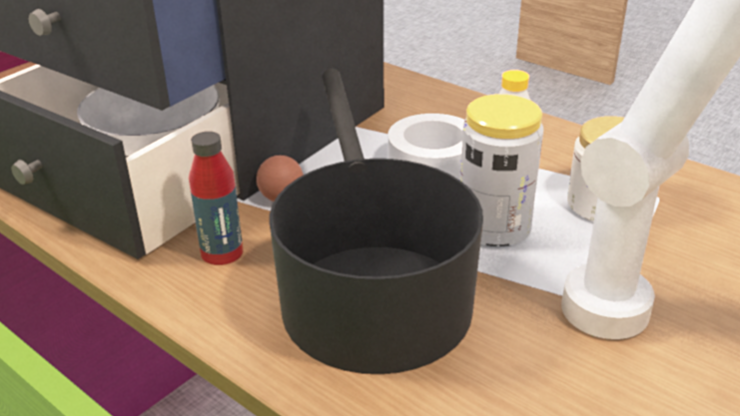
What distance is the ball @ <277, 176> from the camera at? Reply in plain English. The ball @ <277, 176> has a depth from the camera of 37.4 in.
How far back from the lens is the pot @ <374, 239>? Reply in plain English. Along the camera's viewing axis, the pot @ <374, 239> is 35.3 in out.
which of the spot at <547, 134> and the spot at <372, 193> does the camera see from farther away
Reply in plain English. As for the spot at <547, 134> and the spot at <372, 193>, the farther away is the spot at <547, 134>.
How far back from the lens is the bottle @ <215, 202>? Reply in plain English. In this image, the depth of the bottle @ <215, 202> is roughly 33.0 in.
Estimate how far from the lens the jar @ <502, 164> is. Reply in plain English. From the viewpoint of this photo, the jar @ <502, 164> is 33.0 in away.
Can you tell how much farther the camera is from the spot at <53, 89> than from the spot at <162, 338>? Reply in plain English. Taking the spot at <162, 338> as the reference, the spot at <53, 89> is farther away by 10.1 in.
